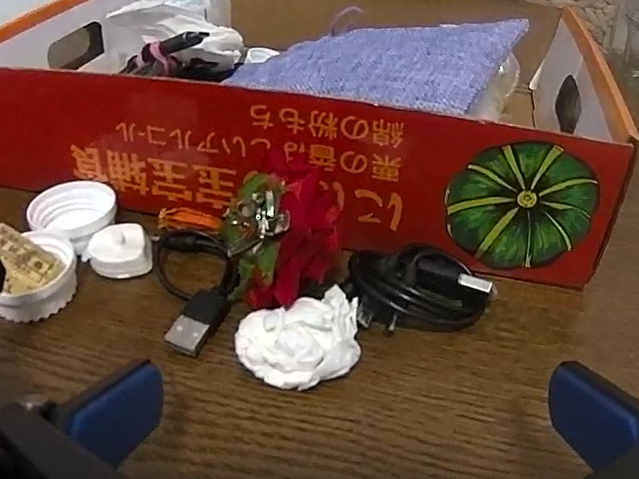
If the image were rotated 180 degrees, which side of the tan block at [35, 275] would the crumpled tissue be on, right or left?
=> Left.
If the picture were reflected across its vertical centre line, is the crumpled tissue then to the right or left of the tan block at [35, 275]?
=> Left.
